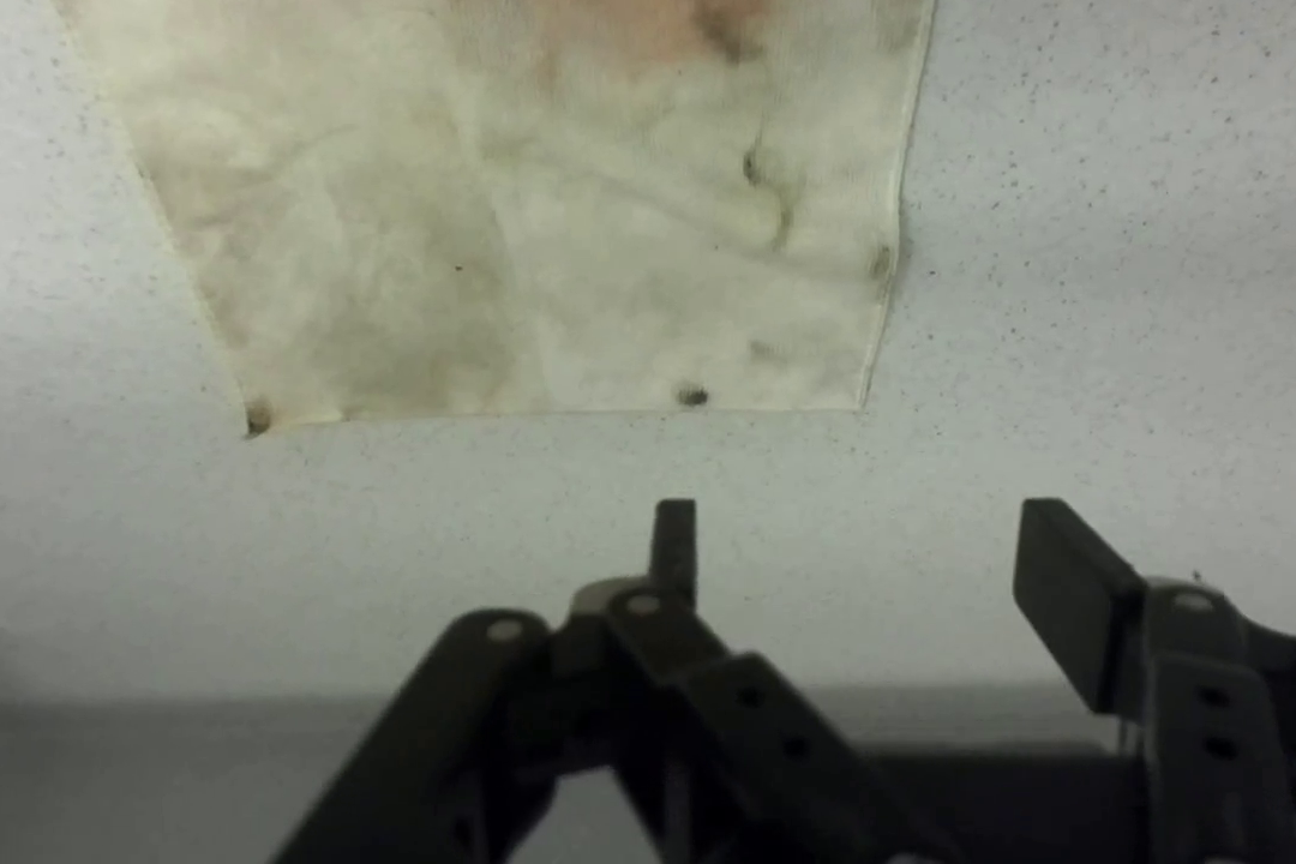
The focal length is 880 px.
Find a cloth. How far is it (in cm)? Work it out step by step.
Location: (528, 205)
Opposite edges: (165, 216), (897, 216)
Size in pixels = 897 - 165 = 732 px
True size ≈ 29.7 cm
Depth = focal length × true size / size in pixels = 880 × 29.7 / 732 = 35.7 cm
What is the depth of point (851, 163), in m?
0.334
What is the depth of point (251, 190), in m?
0.349
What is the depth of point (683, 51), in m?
0.304
